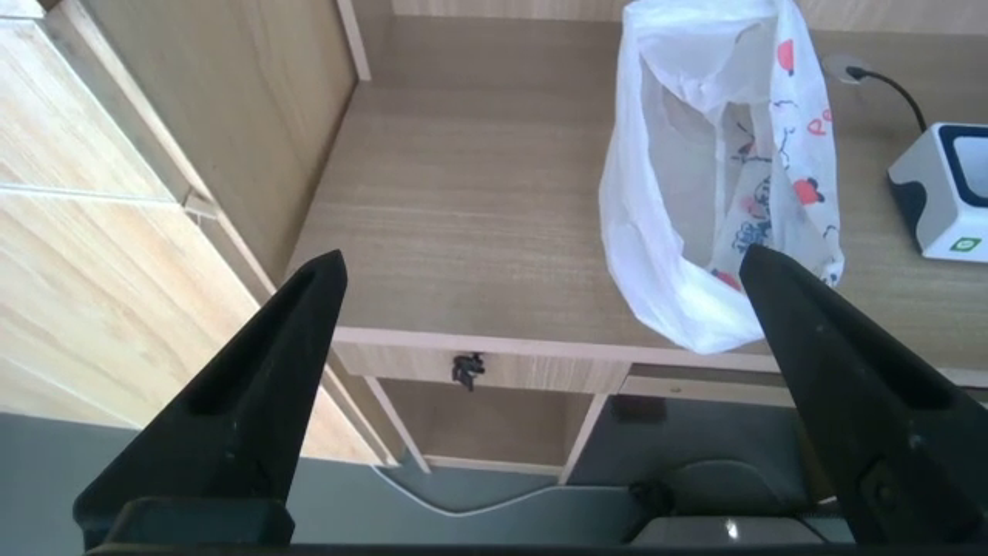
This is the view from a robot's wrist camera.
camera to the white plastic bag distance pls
Around 0.538 m.
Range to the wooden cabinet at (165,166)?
0.339 m.
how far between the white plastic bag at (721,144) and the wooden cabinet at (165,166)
Looks like 0.509 m.
